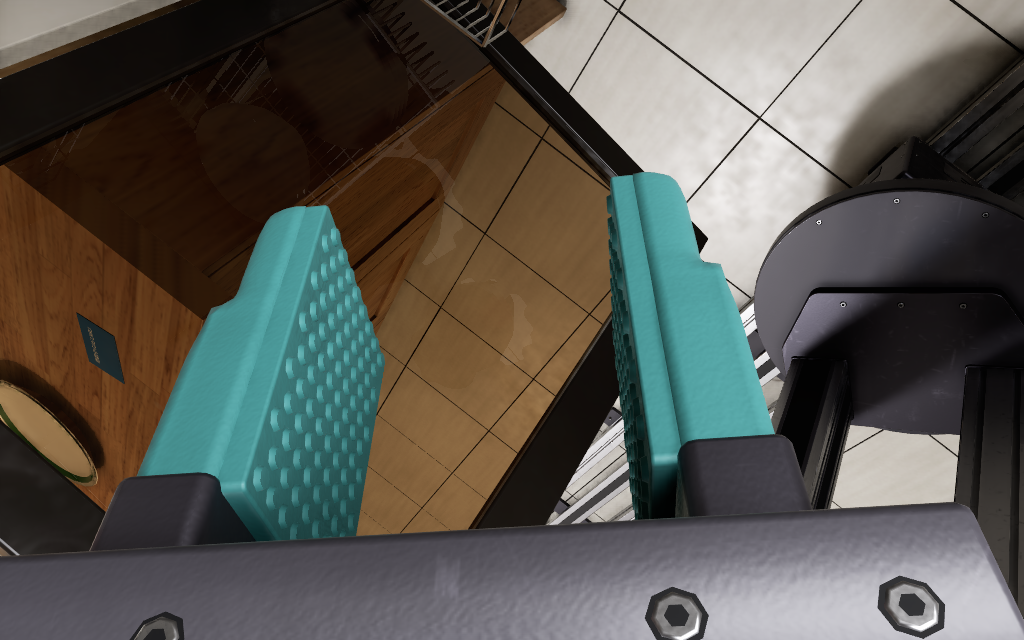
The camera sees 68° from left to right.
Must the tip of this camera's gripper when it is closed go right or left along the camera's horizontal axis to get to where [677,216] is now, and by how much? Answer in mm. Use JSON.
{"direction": "right", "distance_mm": 28}

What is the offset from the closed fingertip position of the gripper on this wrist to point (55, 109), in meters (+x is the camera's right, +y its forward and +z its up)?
(-0.336, 0.439, 0.150)

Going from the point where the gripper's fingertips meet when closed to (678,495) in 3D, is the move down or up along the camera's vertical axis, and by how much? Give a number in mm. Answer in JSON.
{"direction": "down", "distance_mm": 26}

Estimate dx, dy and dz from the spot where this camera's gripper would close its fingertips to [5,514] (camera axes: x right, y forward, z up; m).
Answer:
(-0.290, 0.312, -0.120)

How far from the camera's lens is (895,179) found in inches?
40.94

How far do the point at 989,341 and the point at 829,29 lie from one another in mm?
514

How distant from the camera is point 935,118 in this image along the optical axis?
1163 millimetres

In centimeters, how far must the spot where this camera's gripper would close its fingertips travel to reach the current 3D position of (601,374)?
63.9

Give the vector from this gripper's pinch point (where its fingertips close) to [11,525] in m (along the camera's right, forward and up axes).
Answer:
(-0.286, 0.312, -0.126)

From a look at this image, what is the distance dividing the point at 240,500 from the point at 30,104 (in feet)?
1.98

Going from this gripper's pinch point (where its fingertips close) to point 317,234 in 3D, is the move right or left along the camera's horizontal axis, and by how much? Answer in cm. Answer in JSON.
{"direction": "left", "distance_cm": 2.4}

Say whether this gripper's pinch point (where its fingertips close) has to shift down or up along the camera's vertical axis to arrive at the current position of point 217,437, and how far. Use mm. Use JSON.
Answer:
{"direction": "down", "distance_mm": 20}

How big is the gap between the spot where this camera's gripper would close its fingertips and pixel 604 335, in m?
0.67

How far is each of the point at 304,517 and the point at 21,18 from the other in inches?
26.36

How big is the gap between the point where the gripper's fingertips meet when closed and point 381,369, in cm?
2.8

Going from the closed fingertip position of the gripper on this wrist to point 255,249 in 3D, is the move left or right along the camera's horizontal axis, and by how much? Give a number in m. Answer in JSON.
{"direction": "left", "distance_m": 0.033}

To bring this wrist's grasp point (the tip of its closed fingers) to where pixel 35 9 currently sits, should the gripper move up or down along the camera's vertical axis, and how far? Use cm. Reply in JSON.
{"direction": "up", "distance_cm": 24.1}

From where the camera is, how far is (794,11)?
1168 mm

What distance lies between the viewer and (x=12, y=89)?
1.833 ft

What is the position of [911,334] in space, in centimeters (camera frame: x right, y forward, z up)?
(58.0, 110.8, -2.1)
